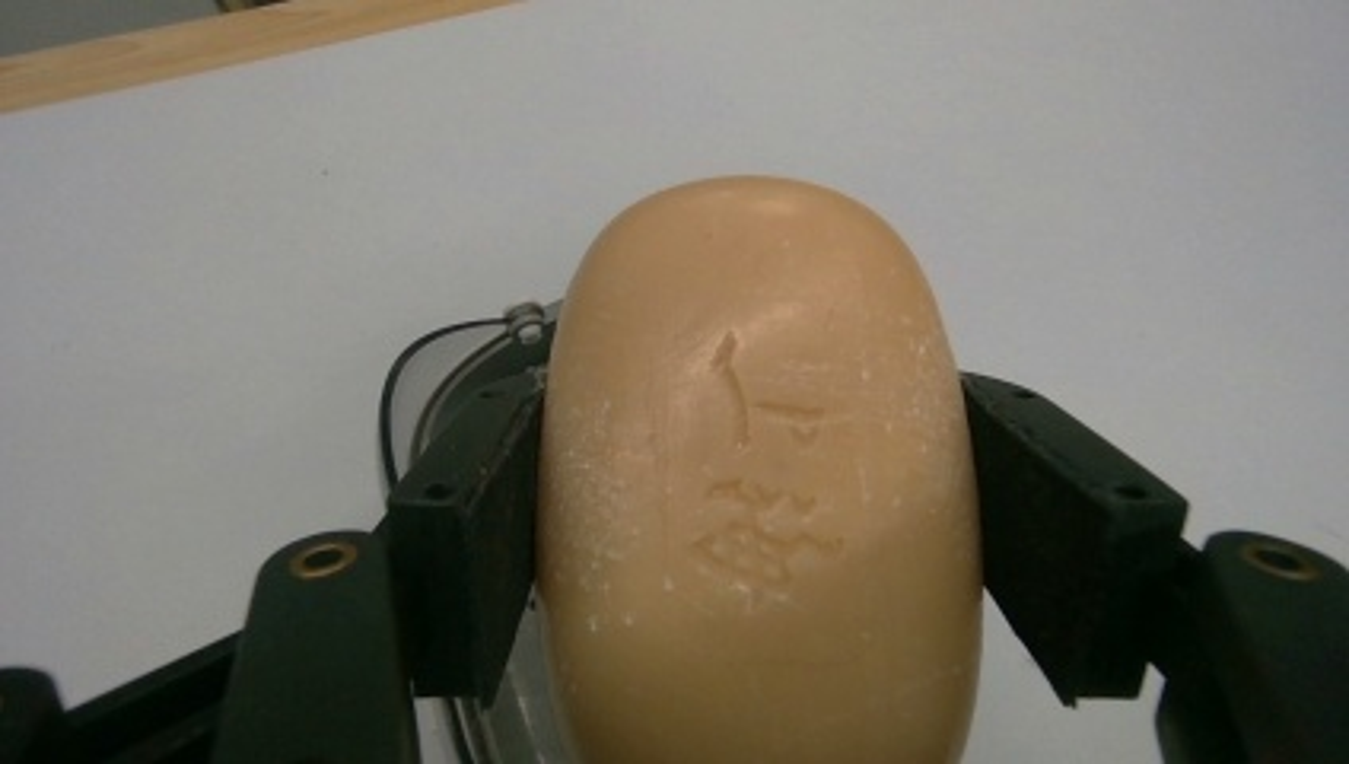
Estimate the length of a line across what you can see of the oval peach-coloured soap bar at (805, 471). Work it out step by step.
True span ≈ 5.0 cm
Edges: (542, 471), (971, 471)
Span in pixels = 971 − 542 = 429 px
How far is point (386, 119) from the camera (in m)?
0.271
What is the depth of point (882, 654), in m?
0.071
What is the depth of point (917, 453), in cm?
7.7
